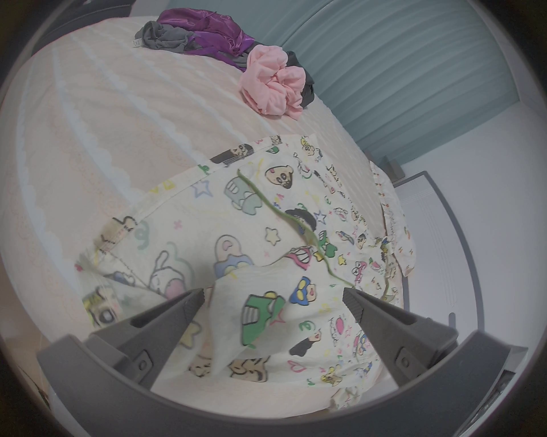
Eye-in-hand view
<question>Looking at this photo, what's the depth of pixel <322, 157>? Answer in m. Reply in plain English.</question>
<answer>The distance from the camera to pixel <322, 157> is 0.333 m.</answer>
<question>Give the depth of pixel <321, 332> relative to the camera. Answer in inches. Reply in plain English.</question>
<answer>The camera sees pixel <321, 332> at a depth of 6.2 in.</answer>
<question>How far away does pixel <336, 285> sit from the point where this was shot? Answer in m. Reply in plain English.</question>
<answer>Measured from the camera, pixel <336, 285> is 0.204 m away.</answer>
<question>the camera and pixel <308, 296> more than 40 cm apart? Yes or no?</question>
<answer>No.</answer>
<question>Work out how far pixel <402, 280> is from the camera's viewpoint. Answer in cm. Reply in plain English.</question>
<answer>The estimated depth of pixel <402, 280> from the camera is 66.6 cm.</answer>
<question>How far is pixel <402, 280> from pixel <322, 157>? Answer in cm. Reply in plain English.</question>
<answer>Between pixel <402, 280> and pixel <322, 157>, the distance is 90.6 cm.</answer>
